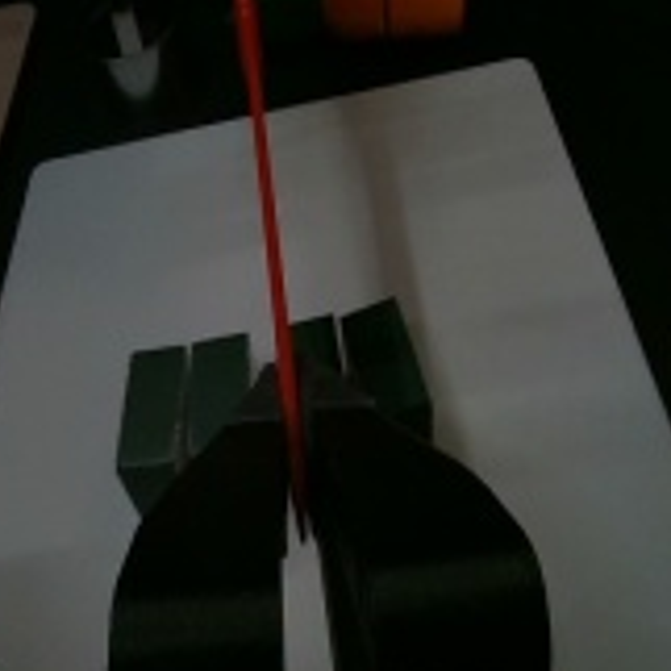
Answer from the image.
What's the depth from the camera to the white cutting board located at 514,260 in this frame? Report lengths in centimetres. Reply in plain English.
The white cutting board located at 514,260 is at a depth of 26.5 centimetres.
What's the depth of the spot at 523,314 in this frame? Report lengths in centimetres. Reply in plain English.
The spot at 523,314 is at a depth of 25.1 centimetres.
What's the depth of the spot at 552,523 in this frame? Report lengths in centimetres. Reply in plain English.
The spot at 552,523 is at a depth of 21.0 centimetres.
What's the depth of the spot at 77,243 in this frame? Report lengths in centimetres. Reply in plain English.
The spot at 77,243 is at a depth of 30.0 centimetres.
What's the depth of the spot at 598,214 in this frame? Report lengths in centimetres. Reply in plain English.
The spot at 598,214 is at a depth of 27.3 centimetres.
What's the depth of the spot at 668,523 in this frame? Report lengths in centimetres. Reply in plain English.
The spot at 668,523 is at a depth of 20.6 centimetres.
